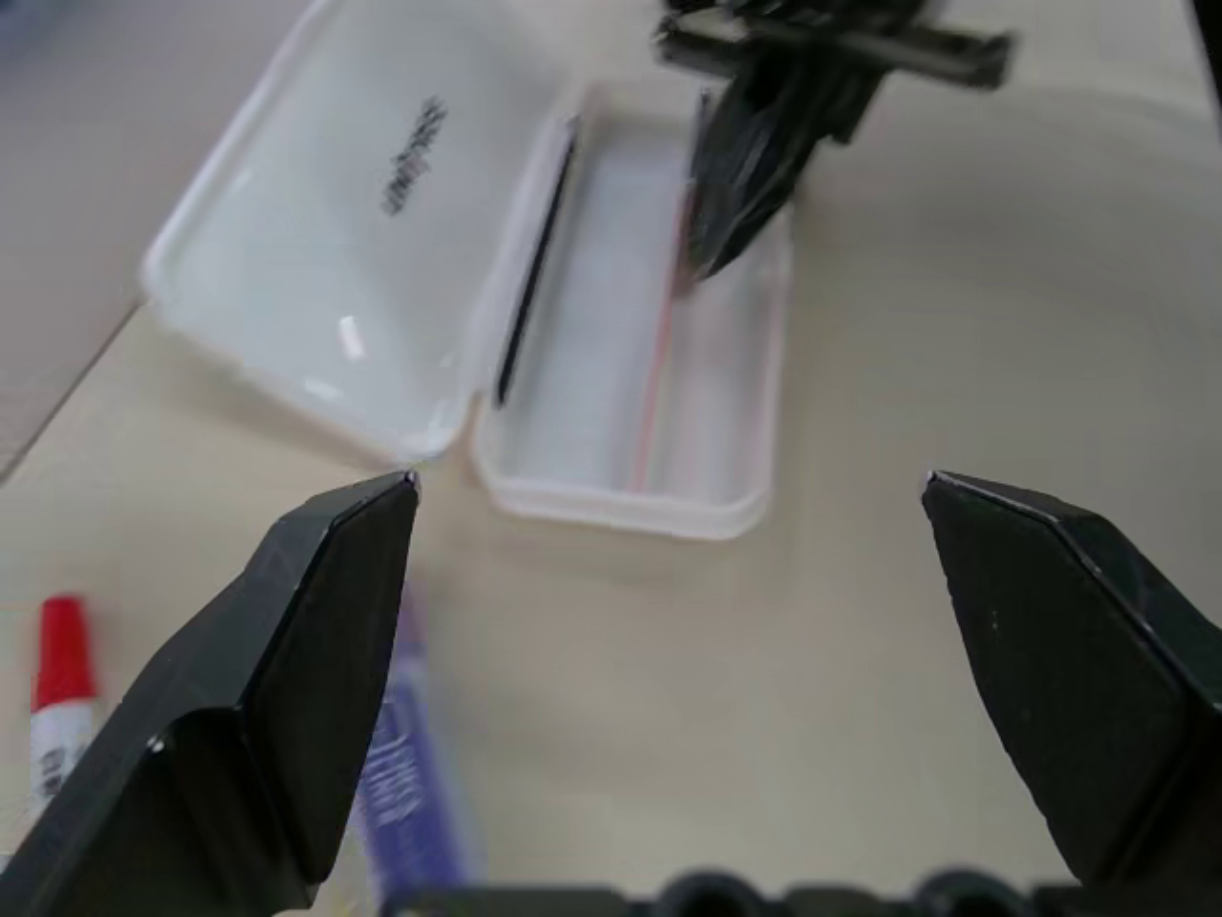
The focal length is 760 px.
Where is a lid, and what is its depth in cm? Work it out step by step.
Position in the image: (337, 256)
Opposite edges: (236, 120), (520, 272)
Size in the image = √((520 - 236)² + (272 - 120)²) = 322 px
Actual size ≈ 9.3 cm
Depth = focal length × actual size / size in the image = 760 × 9.3 / 322 = 22.0 cm
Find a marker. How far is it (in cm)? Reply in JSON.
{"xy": [62, 725], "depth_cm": 18.0}
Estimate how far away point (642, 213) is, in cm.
27.2
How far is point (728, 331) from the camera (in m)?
0.248
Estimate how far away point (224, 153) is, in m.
0.187
